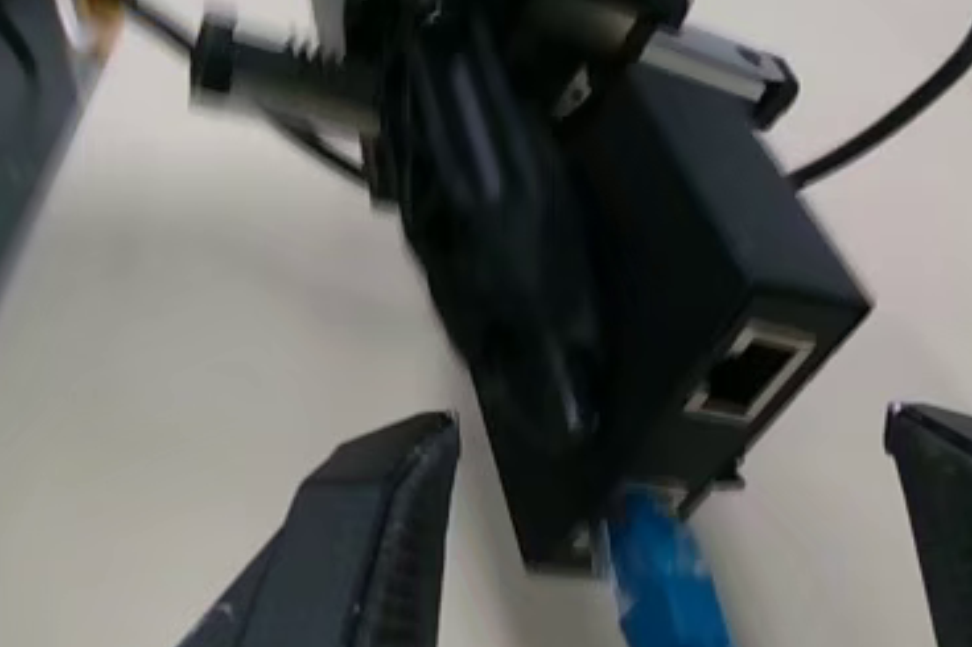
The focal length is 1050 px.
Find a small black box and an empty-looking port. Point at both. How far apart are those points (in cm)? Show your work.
Small black box: at (732, 297), depth ≈ 12.3 cm
Empty-looking port: at (751, 376), depth ≈ 13.1 cm
Gap in the image plane ≈ 1.0 cm
Depth gap = 13.1 - 12.3 = 0.8 cm
Distance = √(gap in the image plane² + depth gap²) = √(1.0² + 0.8²) = 1.3 cm
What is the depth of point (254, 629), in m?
0.067
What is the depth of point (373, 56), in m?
0.180
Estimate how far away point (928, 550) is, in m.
0.098
